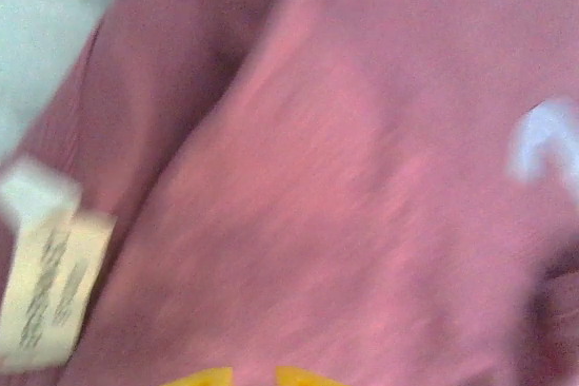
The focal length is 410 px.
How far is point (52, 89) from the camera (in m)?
0.09
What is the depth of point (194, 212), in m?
0.09
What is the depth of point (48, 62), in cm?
8.9
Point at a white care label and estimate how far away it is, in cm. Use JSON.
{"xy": [47, 286], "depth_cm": 9.1}
